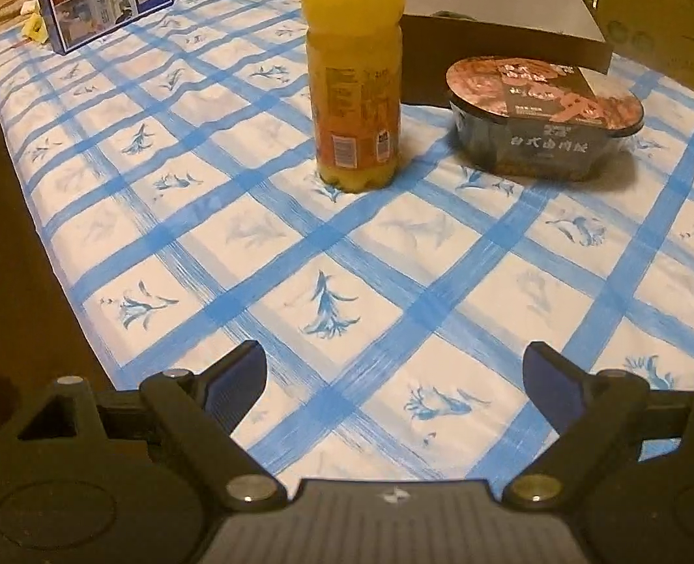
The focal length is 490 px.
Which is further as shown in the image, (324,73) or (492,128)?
(492,128)

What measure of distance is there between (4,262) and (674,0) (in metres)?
1.614

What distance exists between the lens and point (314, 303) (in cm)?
38.5

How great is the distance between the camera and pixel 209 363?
0.353 m

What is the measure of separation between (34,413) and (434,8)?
2.524 feet

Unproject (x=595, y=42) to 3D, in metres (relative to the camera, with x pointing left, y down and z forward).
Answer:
(-0.271, -0.260, 0.438)

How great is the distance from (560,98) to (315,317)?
30.8 cm

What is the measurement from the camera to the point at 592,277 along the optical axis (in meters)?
0.382

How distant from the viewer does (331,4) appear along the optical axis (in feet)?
1.104

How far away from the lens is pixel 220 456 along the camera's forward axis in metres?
0.073

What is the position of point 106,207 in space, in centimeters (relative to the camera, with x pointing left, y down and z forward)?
(25.7, -7.2, 46.9)

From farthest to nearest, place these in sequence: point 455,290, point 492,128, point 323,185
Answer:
point 323,185 > point 492,128 > point 455,290

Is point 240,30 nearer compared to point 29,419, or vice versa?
point 29,419

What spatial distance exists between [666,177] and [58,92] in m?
0.896

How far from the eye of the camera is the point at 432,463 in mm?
296

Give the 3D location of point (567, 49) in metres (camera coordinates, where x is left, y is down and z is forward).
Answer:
(-0.242, -0.255, 0.452)

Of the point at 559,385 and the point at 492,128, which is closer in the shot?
the point at 559,385

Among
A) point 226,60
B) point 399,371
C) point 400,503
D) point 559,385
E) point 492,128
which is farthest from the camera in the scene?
point 226,60

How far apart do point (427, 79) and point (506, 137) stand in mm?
154

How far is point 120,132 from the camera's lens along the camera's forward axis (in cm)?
55.9

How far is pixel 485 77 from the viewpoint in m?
0.436

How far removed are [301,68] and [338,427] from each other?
1.667 ft

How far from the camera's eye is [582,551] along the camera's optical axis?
0.048 metres
